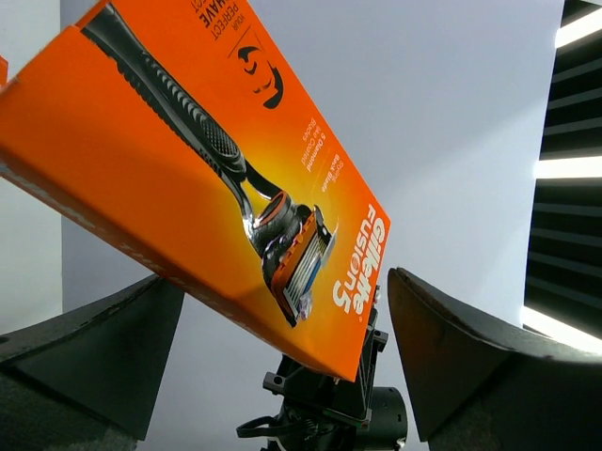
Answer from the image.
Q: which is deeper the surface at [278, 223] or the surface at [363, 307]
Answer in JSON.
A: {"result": "surface at [363, 307]"}
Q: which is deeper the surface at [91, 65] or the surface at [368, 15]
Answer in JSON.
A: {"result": "surface at [368, 15]"}
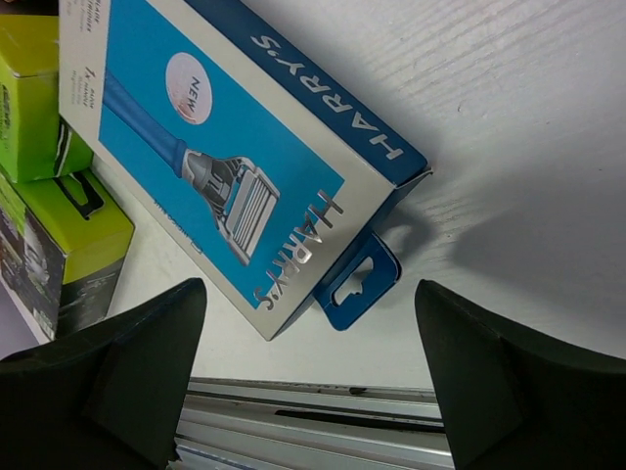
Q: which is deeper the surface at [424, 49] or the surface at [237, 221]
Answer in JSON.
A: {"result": "surface at [237, 221]"}
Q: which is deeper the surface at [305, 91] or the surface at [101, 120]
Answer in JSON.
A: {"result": "surface at [101, 120]"}
